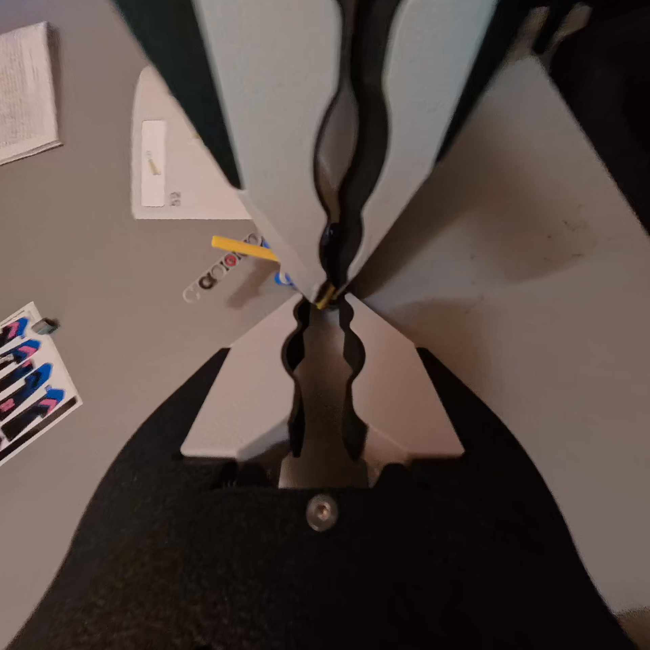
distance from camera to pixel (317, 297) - 12.0 cm
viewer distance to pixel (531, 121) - 17.1 cm
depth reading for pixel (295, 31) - 5.1 cm
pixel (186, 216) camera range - 17.7 cm
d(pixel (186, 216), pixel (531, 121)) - 22.7 cm
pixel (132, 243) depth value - 17.6 cm
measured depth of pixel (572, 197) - 15.5 cm
